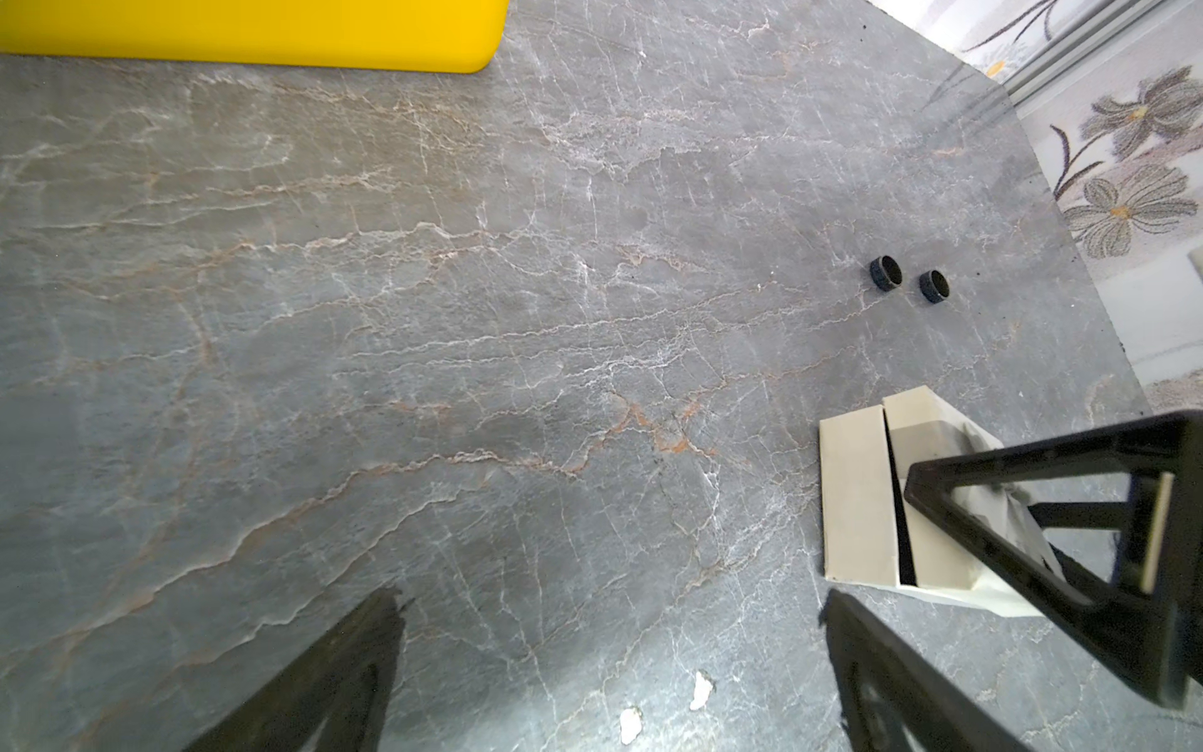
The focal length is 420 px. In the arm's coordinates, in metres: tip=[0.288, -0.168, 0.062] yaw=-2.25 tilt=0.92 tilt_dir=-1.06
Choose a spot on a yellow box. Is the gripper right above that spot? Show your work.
Yellow box: pixel (398, 35)
Spot straight below the gripper: (541, 588)
Gap right in the image ≈ -0.072 m
Gap up in the image ≈ 0.177 m
Image right, in the arm's axes = (cos(yaw), sin(yaw)) = (cos(-2.25), sin(-2.25)) = (-0.628, -0.778)
Image up, in the arm's axes = (-sin(yaw), cos(yaw)) = (0.778, -0.628)
Move = gap right × image right + gap up × image up = -0.072 × (-0.628, -0.778) + 0.177 × (0.778, -0.628) = (0.183, -0.055) m
Goal = tip + move = (0.288, -0.168) + (0.183, -0.055) = (0.471, -0.223) m
Length of the move = √(0.183² + (-0.055)²) = 0.191 m
Lined up (within 0.02 m)? 0.191 ≥ 0.02, so no
